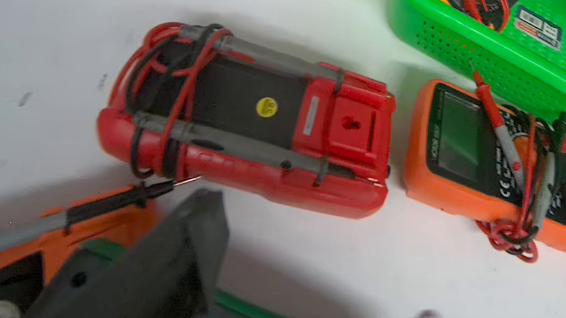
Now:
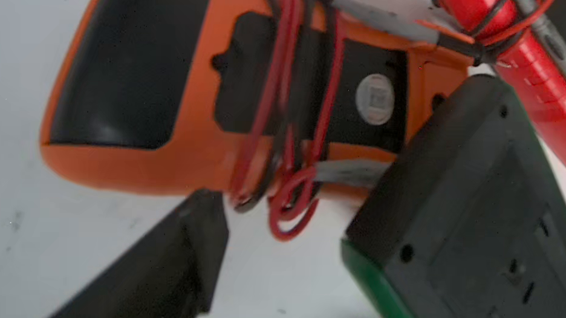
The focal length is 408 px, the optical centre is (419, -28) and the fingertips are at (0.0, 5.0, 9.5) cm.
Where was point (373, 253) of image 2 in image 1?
out of view
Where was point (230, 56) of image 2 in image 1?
out of view
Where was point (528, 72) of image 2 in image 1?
[215, 170]
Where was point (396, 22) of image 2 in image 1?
out of view
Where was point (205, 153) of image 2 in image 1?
out of view
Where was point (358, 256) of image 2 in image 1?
out of view
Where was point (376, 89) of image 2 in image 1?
out of view
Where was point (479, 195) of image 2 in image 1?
out of view
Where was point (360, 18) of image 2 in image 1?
out of view
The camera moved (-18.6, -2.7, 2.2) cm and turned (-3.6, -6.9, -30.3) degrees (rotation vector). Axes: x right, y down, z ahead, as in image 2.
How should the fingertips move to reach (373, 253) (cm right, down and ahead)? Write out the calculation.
In image 1: out of view, so can't triangulate
Depth by eye ≈ 12.8 cm
Right of the camera ≈ -1.5 cm
Down from the camera ≈ 8.3 cm
From the fingertips = (right, down, depth) - fingertips = (-1.5, 8.3, 12.8) - (0.0, 5.0, 9.5) = (-1.5, 3.3, 3.3) cm
Between the fingers? no
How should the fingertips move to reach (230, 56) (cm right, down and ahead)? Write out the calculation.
In image 1: out of view, so can't triangulate
Depth by eye ≈ 14.8 cm
Right of the camera ≈ -6.9 cm
Down from the camera ≈ 2.9 cm
From the fingertips = (right, down, depth) - fingertips = (-6.9, 2.9, 14.8) - (0.0, 5.0, 9.5) = (-6.9, -2.1, 5.3) cm
Between the fingers? no
